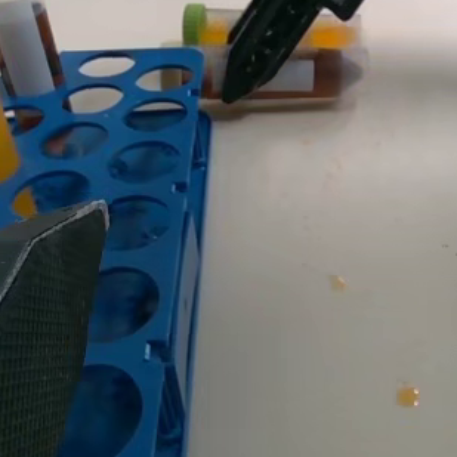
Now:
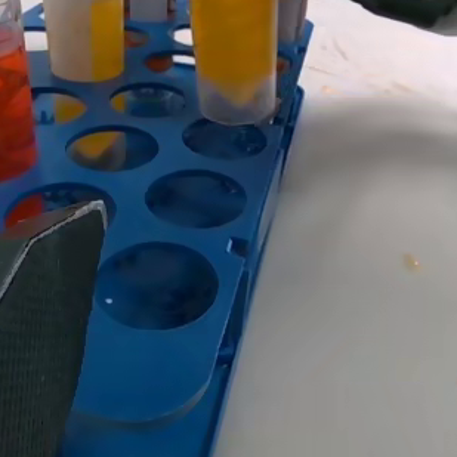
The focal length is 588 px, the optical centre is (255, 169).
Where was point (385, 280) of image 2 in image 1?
[313, 309]
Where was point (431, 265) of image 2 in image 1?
[354, 282]
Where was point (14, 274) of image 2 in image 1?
on the gripper
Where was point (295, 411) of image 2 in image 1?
out of view
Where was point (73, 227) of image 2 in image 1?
on the gripper
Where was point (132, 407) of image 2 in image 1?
out of view
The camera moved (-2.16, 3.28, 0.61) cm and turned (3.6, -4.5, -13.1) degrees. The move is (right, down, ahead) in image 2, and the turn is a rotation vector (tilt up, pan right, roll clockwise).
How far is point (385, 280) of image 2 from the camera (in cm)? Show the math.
In image 1: (313, 309)
Lens distortion: small
With the camera's turn undone = (313, 309) rotated by (-3.6, 4.5, 13.1) degrees = (323, 365)
Shift in y = 365 - 280 = 85 px
Pixels from centre = 365 - 169 = 196 px
Depth = (focal length × move down - pixels from centre × move ahead) / shift = (588 × 3.28 - 196 × 0.61) / 85 = (1928.64 - 119.56) / 85 = 1809.08 / 85 = 21.3 cm
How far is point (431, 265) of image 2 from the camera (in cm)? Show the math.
In image 1: (354, 282)
Lens distortion: small
With the camera's turn undone = (354, 282) rotated by (-3.6, 4.5, 13.1) degrees = (370, 348)
Shift in y = 348 - 265 = 83 px
Pixels from centre = 348 - 169 = 179 px
Depth = (focal length × move down - pixels from centre × move ahead) / shift = (588 × 3.28 - 179 × 0.61) / 83 = (1928.64 - 109.19) / 83 = 1819.45 / 83 = 21.9 cm
